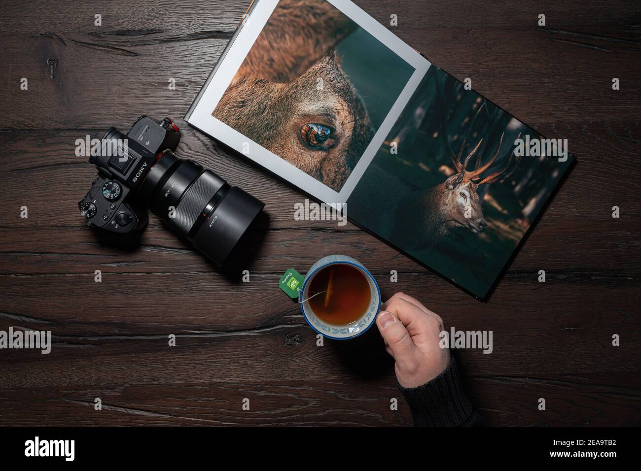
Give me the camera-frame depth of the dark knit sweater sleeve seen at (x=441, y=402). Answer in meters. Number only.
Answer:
0.546
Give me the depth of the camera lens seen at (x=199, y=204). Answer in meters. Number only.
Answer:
0.538
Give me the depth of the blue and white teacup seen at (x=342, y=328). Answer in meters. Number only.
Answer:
0.526
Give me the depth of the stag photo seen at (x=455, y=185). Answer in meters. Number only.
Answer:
0.588
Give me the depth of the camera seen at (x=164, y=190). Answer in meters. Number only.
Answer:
0.538
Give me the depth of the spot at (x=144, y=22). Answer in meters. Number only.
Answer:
0.594
